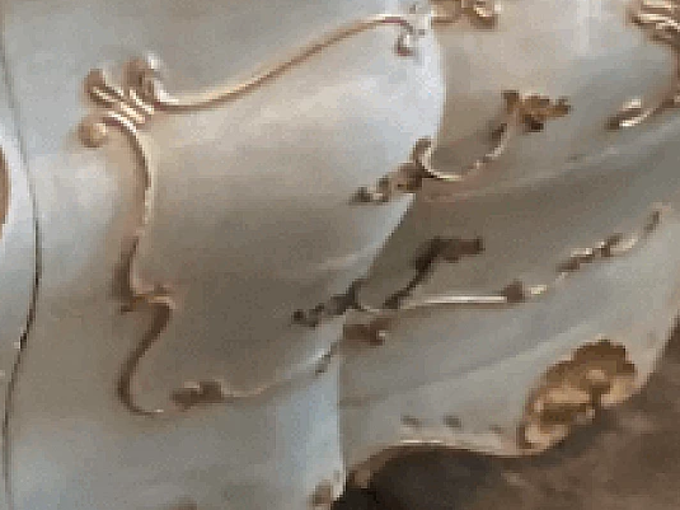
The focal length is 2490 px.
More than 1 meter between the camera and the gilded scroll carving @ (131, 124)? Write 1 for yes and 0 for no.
1
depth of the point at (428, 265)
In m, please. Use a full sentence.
The camera is separated from the point at (428, 265) by 2.21 meters.
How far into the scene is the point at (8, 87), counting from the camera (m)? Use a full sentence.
Measured from the camera, the point at (8, 87) is 1.79 meters away.
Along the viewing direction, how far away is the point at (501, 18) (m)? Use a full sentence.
Looking through the camera, the point at (501, 18) is about 2.00 meters away.
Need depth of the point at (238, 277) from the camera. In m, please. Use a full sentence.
The camera depth at the point at (238, 277) is 1.97 meters.
